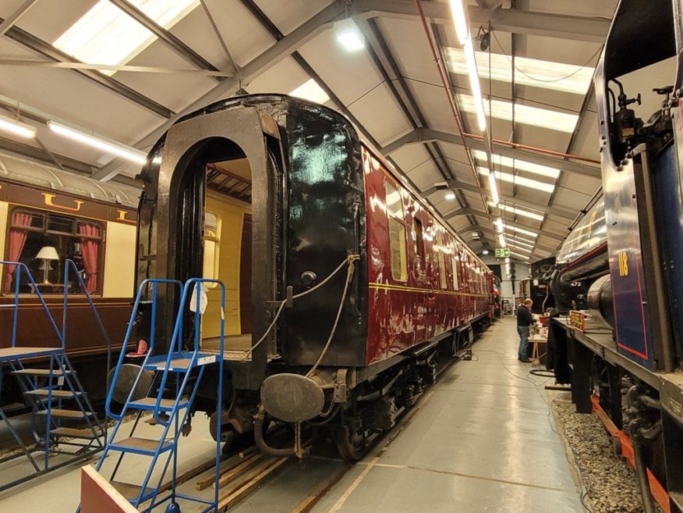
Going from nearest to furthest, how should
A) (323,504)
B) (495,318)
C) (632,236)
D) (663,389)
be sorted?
(663,389), (632,236), (323,504), (495,318)

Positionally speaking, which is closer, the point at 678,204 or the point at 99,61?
the point at 678,204

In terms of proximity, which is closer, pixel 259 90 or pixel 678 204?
pixel 678 204

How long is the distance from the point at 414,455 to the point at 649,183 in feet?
11.1

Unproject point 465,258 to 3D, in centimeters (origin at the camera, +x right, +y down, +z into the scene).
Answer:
(336, 4, 1081)

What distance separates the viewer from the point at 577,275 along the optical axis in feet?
21.8

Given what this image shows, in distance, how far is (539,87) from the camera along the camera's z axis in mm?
7953

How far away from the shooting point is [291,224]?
3.64 meters

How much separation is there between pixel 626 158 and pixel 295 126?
2.58 metres

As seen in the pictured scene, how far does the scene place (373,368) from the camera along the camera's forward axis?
3566 millimetres

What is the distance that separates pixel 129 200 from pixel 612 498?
7.19 metres

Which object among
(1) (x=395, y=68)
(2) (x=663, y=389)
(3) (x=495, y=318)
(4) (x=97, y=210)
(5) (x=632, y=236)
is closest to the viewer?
(2) (x=663, y=389)

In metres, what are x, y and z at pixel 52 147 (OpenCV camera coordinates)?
(-6.82, -2.58, 9.45)

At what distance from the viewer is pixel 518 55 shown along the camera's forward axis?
24.3ft

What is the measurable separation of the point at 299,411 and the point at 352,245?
1385 millimetres

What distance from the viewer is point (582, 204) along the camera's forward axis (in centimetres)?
1388

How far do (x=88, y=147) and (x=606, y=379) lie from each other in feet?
36.8

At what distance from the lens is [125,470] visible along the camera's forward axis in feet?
13.1

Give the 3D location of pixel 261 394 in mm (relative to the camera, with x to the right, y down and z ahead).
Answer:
(-612, 1057, 3068)

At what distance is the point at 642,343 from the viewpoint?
2.30m

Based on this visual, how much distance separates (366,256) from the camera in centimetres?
341

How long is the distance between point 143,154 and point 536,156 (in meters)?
9.68
